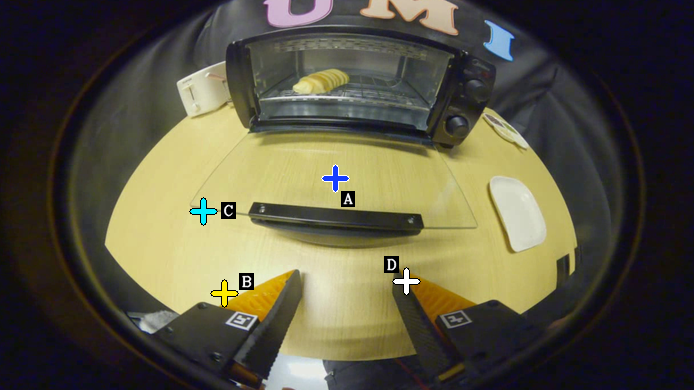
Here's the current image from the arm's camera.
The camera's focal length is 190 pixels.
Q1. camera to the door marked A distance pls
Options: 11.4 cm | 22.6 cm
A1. 22.6 cm

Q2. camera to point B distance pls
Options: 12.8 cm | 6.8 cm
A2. 12.8 cm

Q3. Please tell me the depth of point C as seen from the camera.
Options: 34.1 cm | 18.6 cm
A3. 18.6 cm

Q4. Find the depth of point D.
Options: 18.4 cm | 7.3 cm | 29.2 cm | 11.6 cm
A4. 11.6 cm

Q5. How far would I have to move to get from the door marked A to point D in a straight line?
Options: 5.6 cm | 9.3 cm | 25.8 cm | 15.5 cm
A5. 15.5 cm

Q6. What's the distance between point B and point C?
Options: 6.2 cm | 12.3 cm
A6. 12.3 cm

